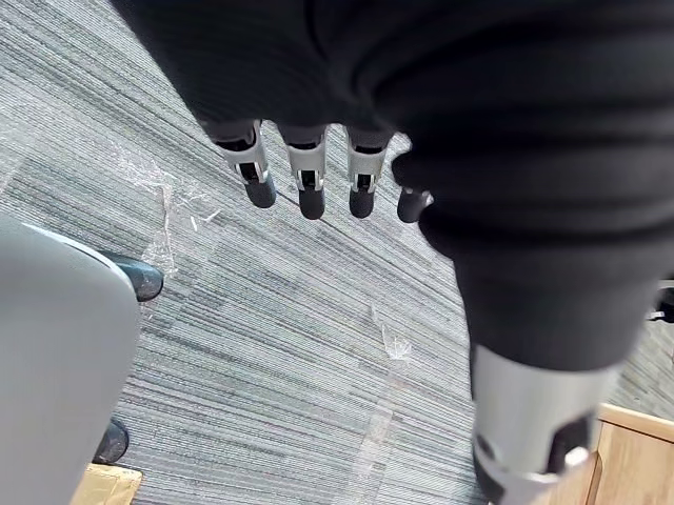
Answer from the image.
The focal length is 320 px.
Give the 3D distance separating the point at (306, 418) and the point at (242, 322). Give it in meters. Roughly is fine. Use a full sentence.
distance from the point at (306, 418) to the point at (242, 322) is roughly 0.24 meters
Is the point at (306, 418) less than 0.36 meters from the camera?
no
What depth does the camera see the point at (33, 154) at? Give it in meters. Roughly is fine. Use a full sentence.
The point at (33, 154) sits 0.47 meters from the camera.
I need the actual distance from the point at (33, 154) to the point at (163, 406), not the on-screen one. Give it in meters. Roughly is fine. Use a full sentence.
The straight-line distance between the point at (33, 154) and the point at (163, 406) is 0.45 meters.
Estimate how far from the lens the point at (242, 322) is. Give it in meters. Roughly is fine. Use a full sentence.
Seen from the camera, the point at (242, 322) lies at a depth of 0.60 meters.
